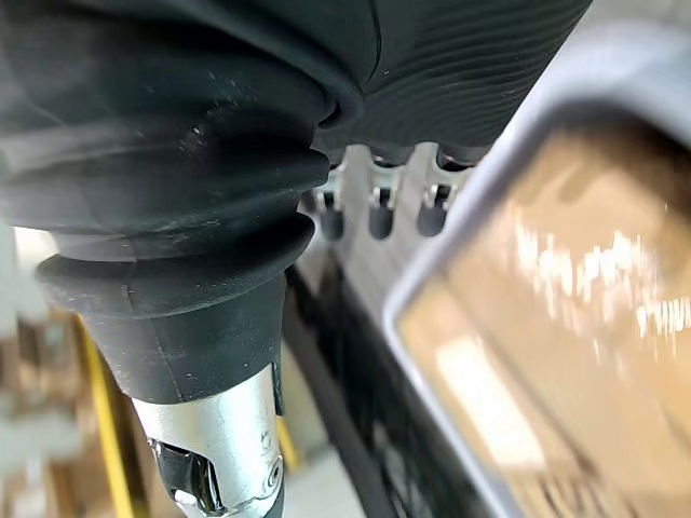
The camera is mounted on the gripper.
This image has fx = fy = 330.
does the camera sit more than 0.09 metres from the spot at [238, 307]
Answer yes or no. No.
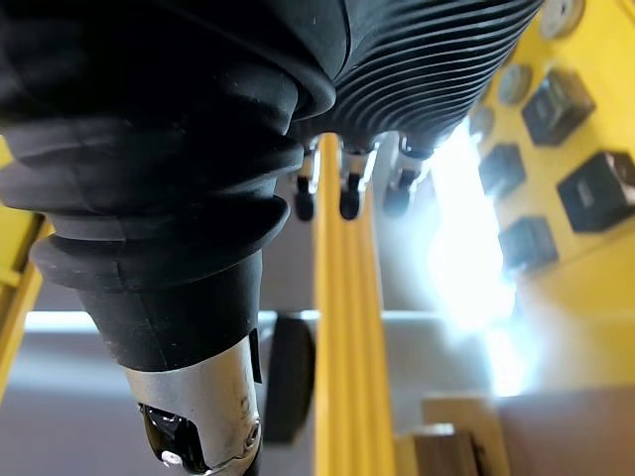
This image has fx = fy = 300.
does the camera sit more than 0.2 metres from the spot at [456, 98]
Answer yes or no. No.
